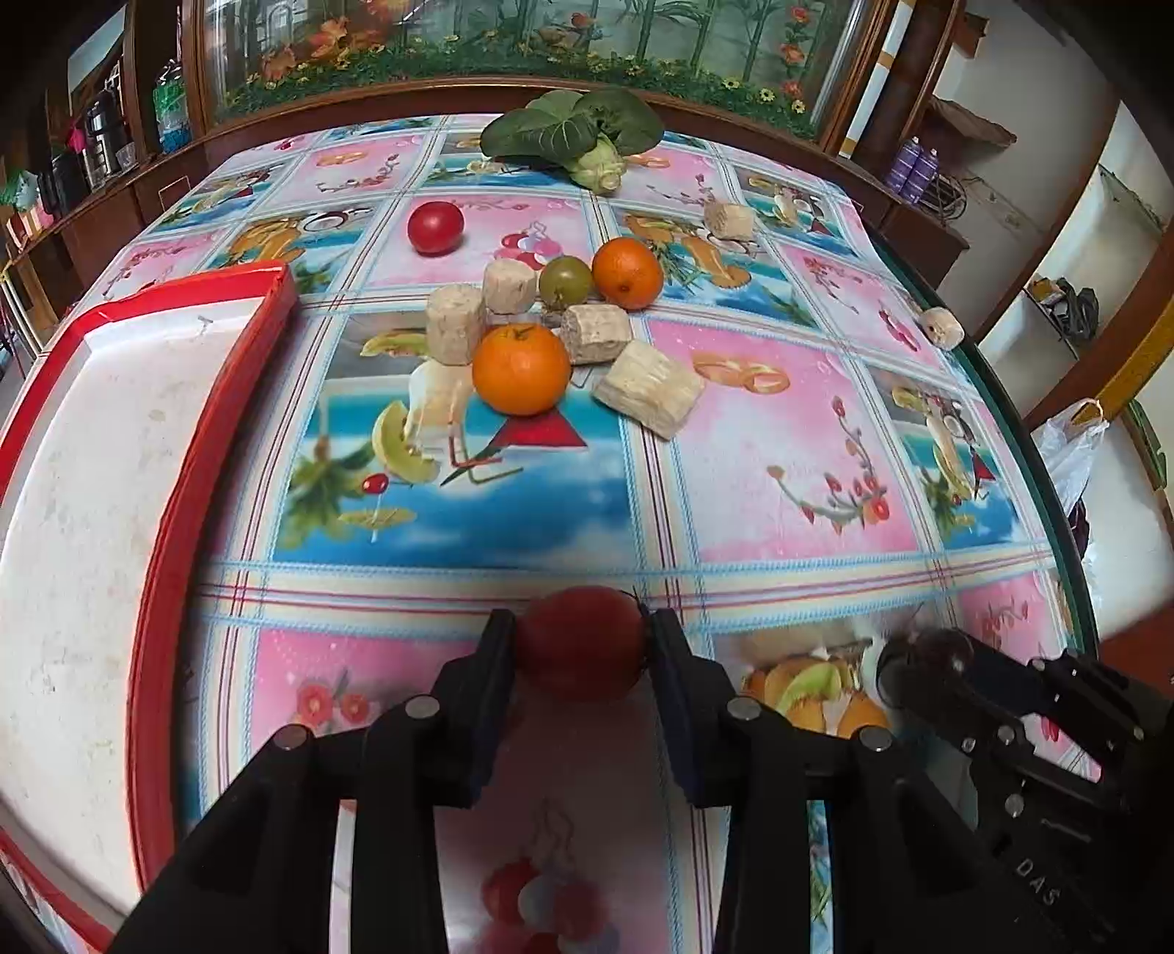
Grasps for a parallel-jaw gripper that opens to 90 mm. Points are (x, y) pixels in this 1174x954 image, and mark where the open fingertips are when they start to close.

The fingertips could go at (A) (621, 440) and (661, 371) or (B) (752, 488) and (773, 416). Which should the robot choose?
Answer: A

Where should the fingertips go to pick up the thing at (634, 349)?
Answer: [[569, 350], [724, 469]]

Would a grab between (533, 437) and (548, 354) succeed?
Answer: Yes

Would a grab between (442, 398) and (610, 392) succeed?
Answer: No

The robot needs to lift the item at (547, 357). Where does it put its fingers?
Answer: [[470, 446], [577, 352]]

